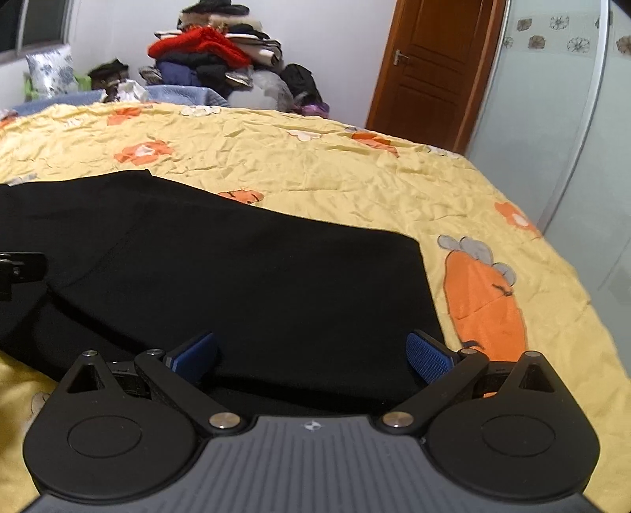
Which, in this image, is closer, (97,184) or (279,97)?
(97,184)

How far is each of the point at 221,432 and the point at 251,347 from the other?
0.103m

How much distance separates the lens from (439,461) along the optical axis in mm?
41

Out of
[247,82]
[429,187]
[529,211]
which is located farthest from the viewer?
[247,82]

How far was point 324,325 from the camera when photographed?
17.2 cm

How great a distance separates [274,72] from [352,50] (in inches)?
26.60

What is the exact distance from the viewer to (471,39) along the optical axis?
1.667 metres

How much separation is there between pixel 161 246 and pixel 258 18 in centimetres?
255.2

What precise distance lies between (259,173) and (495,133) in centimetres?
118.1

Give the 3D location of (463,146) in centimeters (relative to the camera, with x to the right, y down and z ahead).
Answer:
(77.5, -60.1, 128.3)

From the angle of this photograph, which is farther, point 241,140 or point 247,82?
point 247,82

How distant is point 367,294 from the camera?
19.9 cm

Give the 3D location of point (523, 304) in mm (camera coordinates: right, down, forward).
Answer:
(203, 38, 228)

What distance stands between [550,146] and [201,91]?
1201 mm

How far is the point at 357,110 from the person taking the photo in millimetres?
2229

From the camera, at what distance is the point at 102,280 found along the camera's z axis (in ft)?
0.552

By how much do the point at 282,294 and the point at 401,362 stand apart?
0.283 ft

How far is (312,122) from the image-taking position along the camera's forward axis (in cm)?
60.8

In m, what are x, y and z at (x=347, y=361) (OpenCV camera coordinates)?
(0.018, 0.049, 0.145)

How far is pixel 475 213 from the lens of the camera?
1.227ft

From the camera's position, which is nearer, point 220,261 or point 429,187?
point 220,261

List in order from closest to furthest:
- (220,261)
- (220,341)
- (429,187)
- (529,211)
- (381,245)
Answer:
1. (220,341)
2. (220,261)
3. (381,245)
4. (429,187)
5. (529,211)

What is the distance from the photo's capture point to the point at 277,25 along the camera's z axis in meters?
1.801
